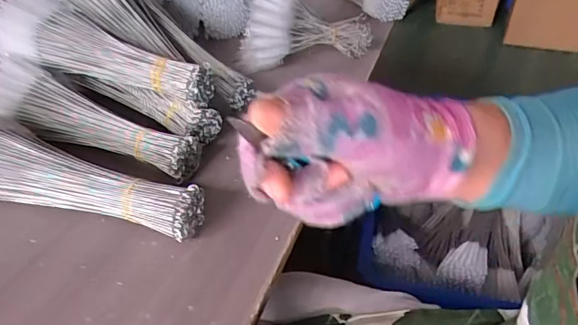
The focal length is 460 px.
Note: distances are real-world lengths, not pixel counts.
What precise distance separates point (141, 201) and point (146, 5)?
0.373 m

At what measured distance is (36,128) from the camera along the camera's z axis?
52.4 cm

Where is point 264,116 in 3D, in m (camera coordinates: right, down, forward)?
(-0.011, -0.020, 0.204)

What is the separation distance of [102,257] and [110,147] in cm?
16.0

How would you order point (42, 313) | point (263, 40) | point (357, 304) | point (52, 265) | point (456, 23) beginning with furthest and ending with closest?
point (456, 23)
point (263, 40)
point (357, 304)
point (52, 265)
point (42, 313)

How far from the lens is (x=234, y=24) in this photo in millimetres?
838

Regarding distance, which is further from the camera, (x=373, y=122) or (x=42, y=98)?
(x=42, y=98)

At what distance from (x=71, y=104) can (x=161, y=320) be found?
0.307 meters

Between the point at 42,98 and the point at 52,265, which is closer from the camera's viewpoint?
the point at 52,265

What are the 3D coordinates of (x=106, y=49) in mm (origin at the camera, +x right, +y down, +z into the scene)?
(-224, -138, 560)

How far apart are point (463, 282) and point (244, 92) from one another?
1.337 feet

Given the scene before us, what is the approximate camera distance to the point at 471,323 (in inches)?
17.63

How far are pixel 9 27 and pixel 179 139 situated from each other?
0.297 metres

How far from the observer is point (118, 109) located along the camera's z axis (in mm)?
621

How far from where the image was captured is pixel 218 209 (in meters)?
0.470

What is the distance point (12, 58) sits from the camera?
0.574m

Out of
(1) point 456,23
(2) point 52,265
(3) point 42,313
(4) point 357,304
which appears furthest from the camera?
(1) point 456,23

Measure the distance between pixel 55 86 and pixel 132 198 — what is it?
0.759 feet

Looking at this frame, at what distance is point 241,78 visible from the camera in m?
0.611

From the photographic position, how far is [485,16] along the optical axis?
2.525 m

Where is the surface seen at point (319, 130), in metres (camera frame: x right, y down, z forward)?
(0.013, -0.015, 0.211)

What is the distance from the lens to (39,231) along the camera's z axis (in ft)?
1.419

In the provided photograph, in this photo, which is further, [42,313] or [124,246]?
[124,246]
